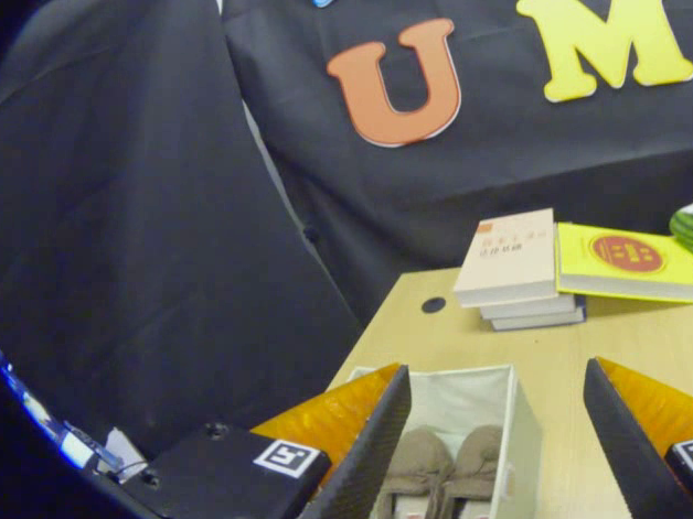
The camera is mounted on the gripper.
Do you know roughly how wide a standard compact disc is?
About 12 centimetres across.

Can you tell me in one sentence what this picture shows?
My gripper is over a light wooden table with an open white box and some stacked books, in front of a black cloth backdrop with colourful letters on it.

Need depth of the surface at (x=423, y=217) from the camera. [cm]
87.8 centimeters

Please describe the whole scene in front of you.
A light wooden table stands before black fabric decorated with a reddish-orange U and a yellow M. On the table are a stack of books, a bright yellow book or box with a red emblem, and an open white box holding something brown and soft. My two gripper fingers, with orange pads and dark frames, reach in from the bottom of the view.

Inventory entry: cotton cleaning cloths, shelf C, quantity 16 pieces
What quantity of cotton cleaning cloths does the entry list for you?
The entry lists 16 pieces.

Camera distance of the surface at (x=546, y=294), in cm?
47.5 centimeters

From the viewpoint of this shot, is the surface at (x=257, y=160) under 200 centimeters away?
yes

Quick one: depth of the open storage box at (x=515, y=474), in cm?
22.8 centimeters

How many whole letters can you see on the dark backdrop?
I can see two nearly complete letters, a U and an M.

